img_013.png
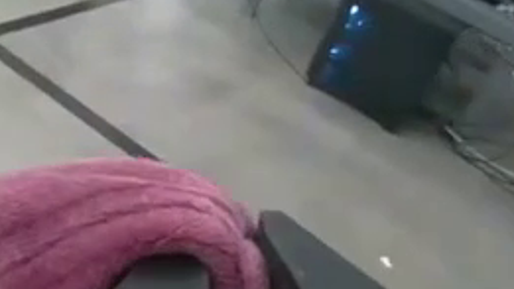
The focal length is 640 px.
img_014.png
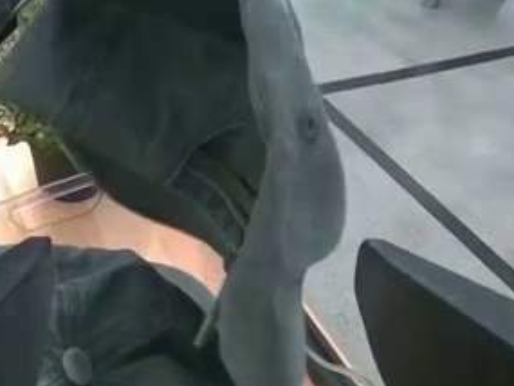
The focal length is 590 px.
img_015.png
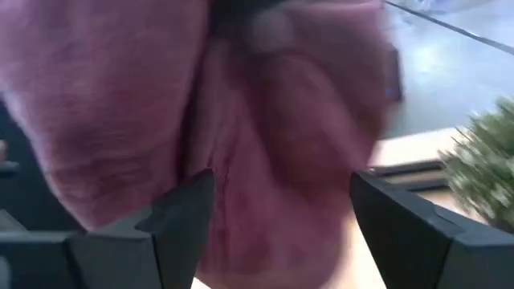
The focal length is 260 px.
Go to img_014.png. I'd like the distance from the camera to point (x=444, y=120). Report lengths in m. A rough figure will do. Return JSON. {"value_m": 2.4}
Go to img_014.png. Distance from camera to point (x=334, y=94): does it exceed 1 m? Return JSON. {"value": true}
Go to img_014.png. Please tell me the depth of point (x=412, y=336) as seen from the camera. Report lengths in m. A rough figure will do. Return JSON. {"value_m": 0.1}
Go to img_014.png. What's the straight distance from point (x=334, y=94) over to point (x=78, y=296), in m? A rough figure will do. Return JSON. {"value_m": 2.2}
